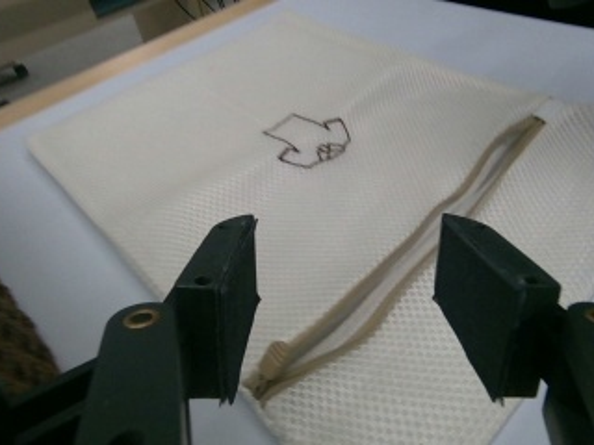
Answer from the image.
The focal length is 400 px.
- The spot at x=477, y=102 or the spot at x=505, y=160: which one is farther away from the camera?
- The more distant is the spot at x=477, y=102.
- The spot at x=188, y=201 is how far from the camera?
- Roughly 10.4 inches.
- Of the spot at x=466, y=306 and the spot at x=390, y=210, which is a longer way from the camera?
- The spot at x=390, y=210 is further away.
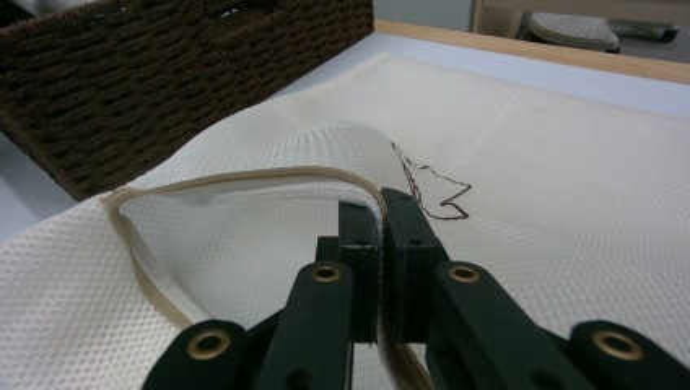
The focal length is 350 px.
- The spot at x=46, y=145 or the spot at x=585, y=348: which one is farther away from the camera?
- The more distant is the spot at x=46, y=145.
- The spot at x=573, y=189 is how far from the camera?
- Roughly 8.4 inches.
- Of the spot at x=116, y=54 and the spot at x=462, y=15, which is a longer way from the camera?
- The spot at x=462, y=15 is further away.
